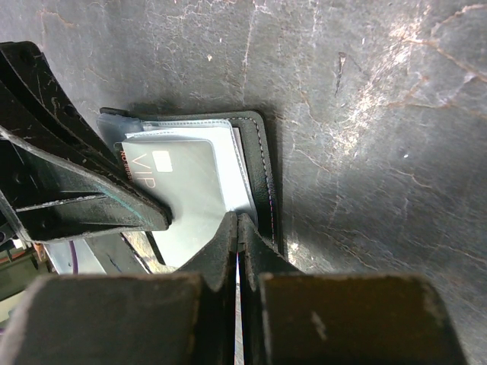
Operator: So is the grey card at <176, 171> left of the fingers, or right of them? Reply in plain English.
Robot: Left, as far as I can tell.
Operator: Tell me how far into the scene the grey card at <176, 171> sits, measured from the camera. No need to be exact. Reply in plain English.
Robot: Roughly 0.15 m.
